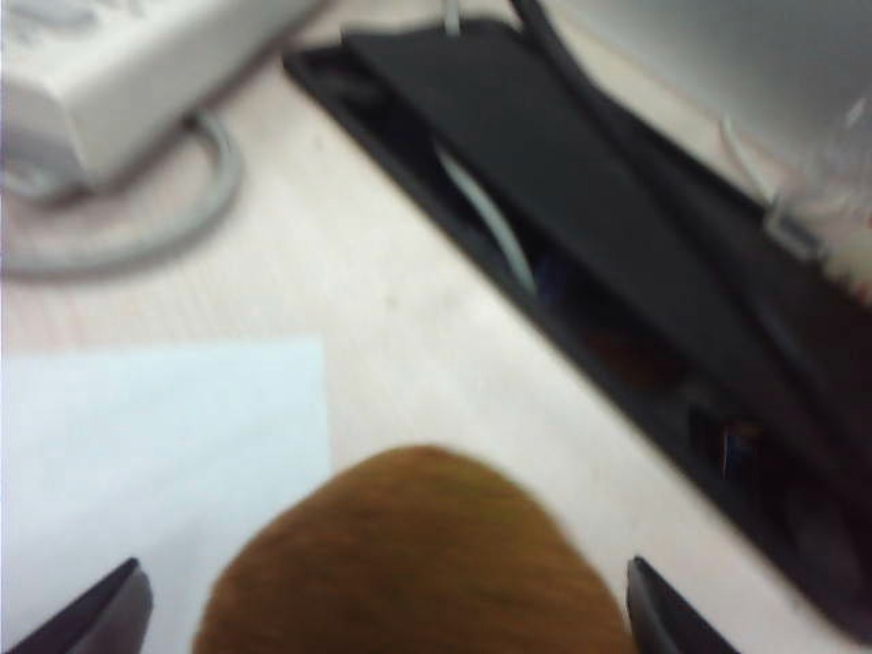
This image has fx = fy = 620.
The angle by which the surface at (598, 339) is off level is 20°.
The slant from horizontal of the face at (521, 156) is 1°.
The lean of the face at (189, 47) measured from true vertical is 5°.
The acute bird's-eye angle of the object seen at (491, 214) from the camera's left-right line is 62°.
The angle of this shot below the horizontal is 50°.
